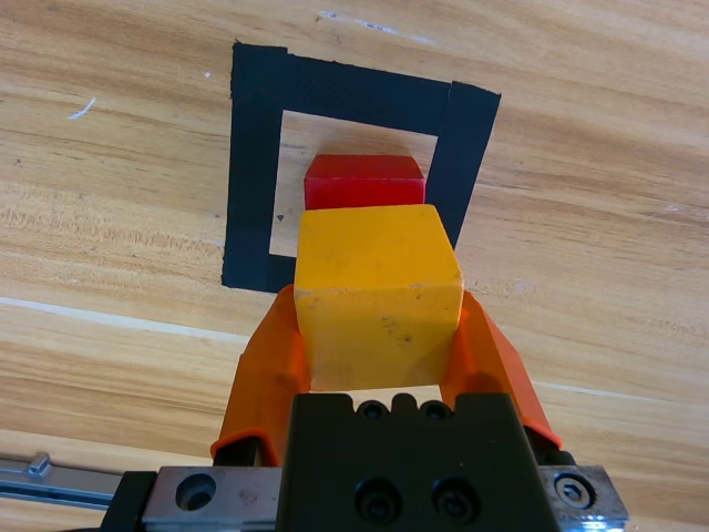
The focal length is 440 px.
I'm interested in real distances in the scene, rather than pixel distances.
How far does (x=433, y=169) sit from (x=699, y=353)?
0.552 feet

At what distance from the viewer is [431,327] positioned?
0.118 metres

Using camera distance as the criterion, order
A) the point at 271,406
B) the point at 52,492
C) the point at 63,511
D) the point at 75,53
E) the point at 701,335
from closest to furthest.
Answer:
the point at 271,406 → the point at 75,53 → the point at 701,335 → the point at 52,492 → the point at 63,511

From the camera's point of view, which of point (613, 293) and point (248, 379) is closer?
point (248, 379)

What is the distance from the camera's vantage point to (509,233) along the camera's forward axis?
0.191 metres

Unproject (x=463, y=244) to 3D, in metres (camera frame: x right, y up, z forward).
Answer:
(0.049, 0.014, 0.193)

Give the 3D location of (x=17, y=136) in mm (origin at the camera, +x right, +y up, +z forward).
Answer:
(-139, 57, 176)

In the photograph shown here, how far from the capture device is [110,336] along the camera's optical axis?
219mm

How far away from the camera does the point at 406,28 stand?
0.157 metres

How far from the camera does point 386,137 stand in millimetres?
174

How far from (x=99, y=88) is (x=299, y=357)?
138 mm

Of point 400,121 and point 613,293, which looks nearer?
point 400,121

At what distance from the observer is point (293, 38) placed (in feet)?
0.521

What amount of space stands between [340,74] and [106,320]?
6.39 inches

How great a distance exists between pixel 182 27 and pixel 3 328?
176 mm

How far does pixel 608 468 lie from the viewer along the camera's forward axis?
0.834 ft

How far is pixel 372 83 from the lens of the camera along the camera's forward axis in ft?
0.541

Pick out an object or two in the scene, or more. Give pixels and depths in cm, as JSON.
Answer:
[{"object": "yellow cube", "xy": [377, 290], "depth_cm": 11.0}, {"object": "tape square", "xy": [252, 166], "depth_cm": 18.0}]
